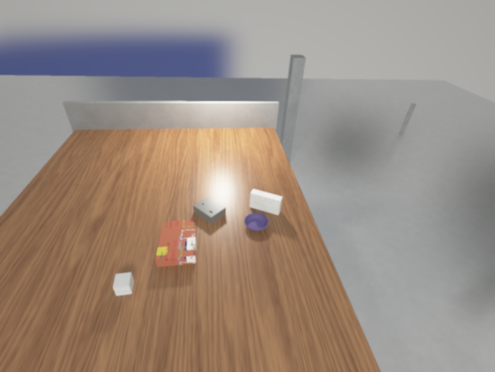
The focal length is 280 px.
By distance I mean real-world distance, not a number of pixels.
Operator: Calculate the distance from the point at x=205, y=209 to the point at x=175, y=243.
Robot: approx. 13.7 centimeters
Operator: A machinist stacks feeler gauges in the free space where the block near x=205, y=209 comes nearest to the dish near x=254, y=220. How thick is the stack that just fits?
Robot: approx. 6.3 centimeters
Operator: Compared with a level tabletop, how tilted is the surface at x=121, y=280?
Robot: approx. 0 deg
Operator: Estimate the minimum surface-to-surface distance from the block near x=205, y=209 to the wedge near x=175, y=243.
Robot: approx. 1.6 centimeters
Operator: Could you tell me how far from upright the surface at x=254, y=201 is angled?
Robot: approx. 0 deg
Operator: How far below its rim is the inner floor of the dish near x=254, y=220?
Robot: approx. 1.2 centimeters
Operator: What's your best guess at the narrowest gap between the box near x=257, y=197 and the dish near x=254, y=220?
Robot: approx. 3.0 centimeters
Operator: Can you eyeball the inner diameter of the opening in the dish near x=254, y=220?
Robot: approx. 6.4 centimeters
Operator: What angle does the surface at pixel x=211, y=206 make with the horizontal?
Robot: approx. 0 deg
